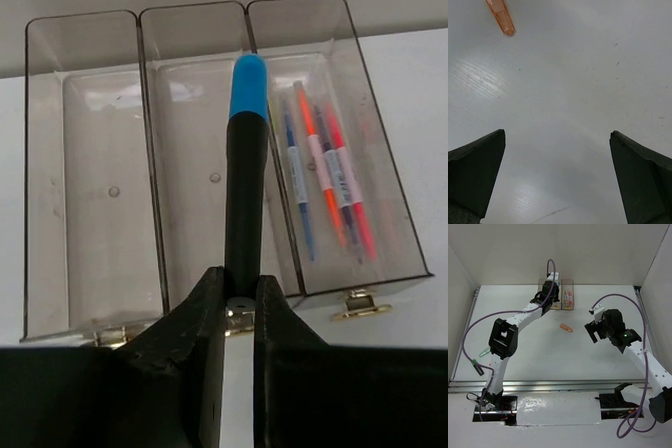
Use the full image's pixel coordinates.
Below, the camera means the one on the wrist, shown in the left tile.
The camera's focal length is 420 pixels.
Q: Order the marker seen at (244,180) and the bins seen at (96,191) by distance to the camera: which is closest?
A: The marker.
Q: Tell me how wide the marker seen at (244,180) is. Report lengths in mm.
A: Approx. 13 millimeters.
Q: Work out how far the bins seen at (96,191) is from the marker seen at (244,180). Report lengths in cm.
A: Approx. 20.5 centimeters.
